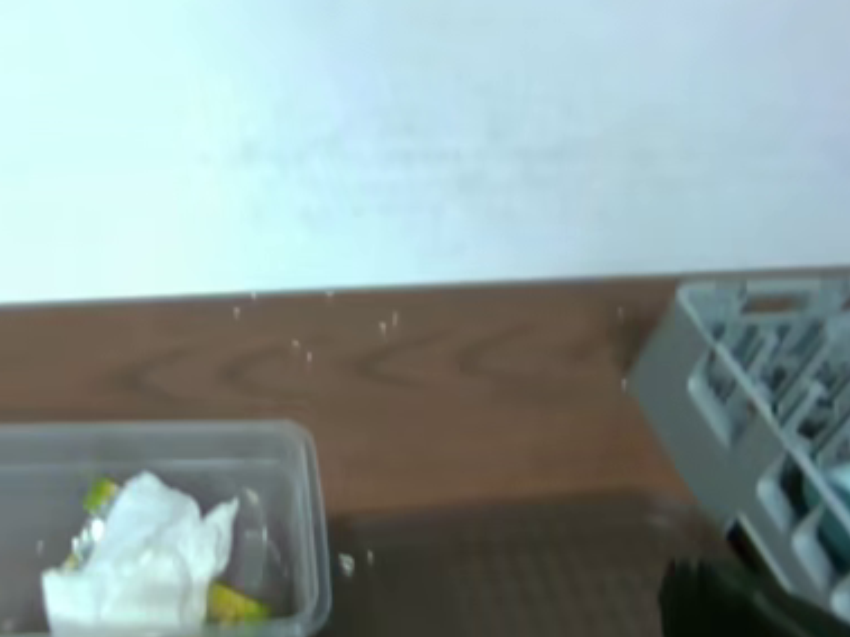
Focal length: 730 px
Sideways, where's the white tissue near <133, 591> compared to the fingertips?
Left 0.106 m
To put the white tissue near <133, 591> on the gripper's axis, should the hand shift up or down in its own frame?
Down
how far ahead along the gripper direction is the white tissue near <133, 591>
Approx. 0.234 m
